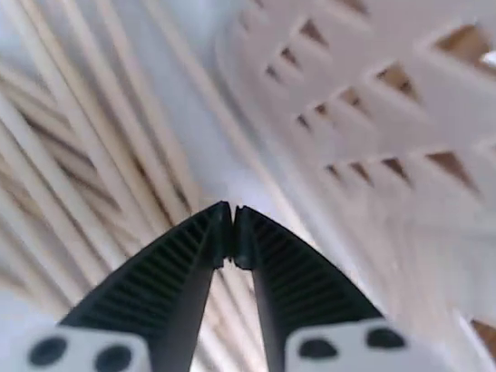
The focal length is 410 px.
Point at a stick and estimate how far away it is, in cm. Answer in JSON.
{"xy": [72, 93], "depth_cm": 14.1}
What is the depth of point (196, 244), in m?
0.109
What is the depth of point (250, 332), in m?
0.147
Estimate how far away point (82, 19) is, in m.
0.142
